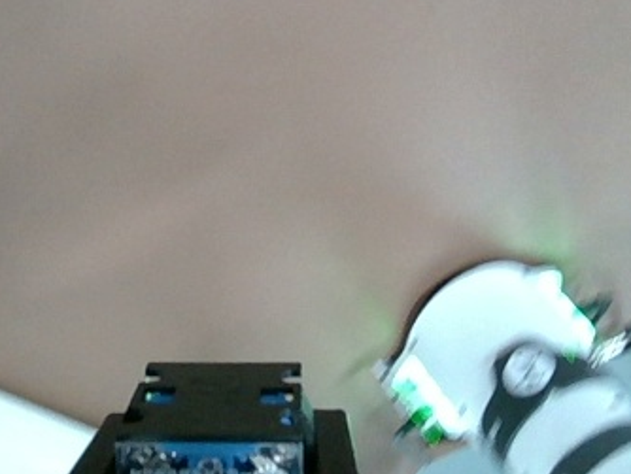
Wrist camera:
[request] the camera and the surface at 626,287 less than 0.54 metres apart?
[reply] no
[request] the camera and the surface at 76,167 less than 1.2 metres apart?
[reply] yes
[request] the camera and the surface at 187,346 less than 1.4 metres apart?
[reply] yes
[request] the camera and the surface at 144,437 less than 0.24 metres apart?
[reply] yes
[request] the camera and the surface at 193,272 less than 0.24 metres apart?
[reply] no
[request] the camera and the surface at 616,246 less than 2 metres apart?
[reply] yes
